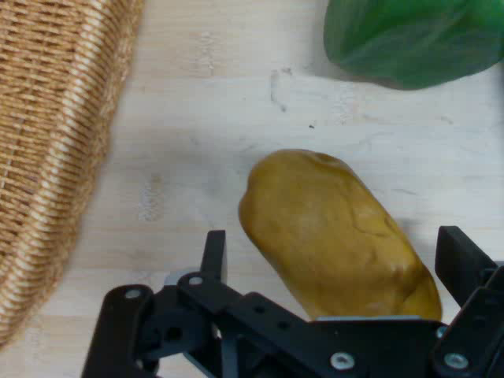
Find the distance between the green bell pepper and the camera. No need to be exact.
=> 7 inches.
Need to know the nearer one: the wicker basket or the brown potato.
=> The brown potato.
